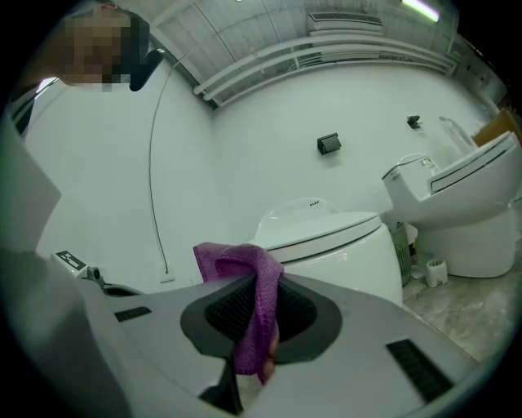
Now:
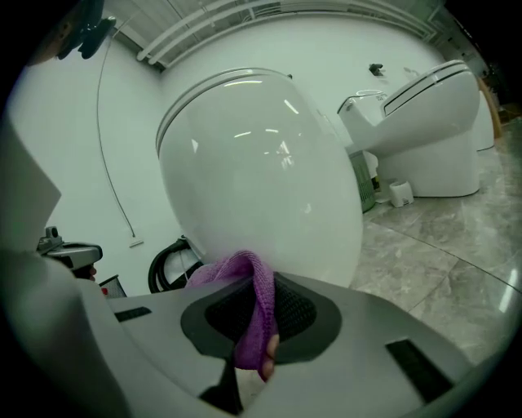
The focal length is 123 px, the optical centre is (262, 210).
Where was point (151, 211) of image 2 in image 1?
[186, 249]
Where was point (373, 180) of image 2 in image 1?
[411, 246]
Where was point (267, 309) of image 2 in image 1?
on the gripper
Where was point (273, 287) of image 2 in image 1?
on the gripper
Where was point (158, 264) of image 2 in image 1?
hidden
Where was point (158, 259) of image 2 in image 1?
hidden
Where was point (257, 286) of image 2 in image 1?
on the gripper
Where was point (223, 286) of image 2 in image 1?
on the gripper
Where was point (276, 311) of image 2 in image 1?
on the gripper
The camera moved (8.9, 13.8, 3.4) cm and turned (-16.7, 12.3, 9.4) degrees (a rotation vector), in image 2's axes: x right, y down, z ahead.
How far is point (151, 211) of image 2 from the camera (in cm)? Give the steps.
Same point in image 1: (186, 249)
Lens distortion: too large to triangulate
Depth by eye ≈ 61.6 cm
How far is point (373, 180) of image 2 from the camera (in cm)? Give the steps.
Same point in image 1: (411, 246)
Lens distortion: too large to triangulate
Depth by eye ≈ 76.7 cm
